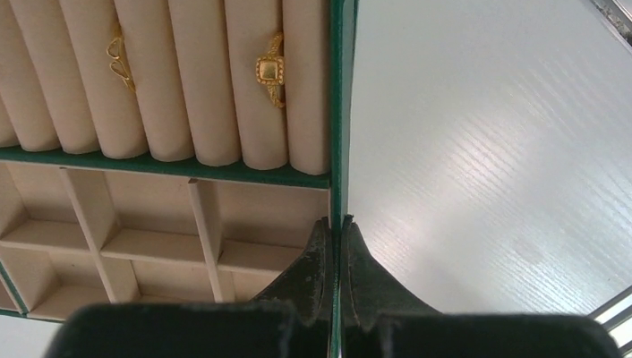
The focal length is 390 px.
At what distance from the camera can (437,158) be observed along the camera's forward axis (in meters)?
0.24

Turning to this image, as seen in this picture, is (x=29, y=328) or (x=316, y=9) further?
(x=29, y=328)

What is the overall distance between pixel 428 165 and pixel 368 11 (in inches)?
3.83

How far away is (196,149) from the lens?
0.420ft

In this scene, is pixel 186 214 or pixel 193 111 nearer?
pixel 193 111

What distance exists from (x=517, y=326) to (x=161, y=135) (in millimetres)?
119

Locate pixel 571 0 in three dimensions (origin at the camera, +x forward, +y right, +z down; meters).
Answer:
(0.194, 0.135, -0.094)

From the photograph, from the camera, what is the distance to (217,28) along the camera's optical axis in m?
0.11

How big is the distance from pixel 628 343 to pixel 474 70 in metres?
0.25

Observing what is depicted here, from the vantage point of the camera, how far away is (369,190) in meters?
0.25

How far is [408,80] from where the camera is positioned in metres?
0.22

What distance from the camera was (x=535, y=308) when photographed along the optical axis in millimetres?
275

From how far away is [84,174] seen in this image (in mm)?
147

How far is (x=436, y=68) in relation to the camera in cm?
21.5

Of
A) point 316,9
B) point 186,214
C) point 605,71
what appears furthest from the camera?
point 605,71

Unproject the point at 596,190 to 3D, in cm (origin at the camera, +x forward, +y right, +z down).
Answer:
(23.3, 17.9, 0.7)

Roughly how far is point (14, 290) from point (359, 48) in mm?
202

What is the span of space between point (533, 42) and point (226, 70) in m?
0.17

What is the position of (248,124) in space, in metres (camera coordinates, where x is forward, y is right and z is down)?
(0.118, -0.020, -0.016)

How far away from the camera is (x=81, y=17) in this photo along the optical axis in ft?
0.37

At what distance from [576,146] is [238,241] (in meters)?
0.20

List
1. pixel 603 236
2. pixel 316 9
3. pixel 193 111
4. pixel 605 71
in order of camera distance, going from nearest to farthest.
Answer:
pixel 316 9
pixel 193 111
pixel 605 71
pixel 603 236

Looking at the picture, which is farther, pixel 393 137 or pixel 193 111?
pixel 393 137
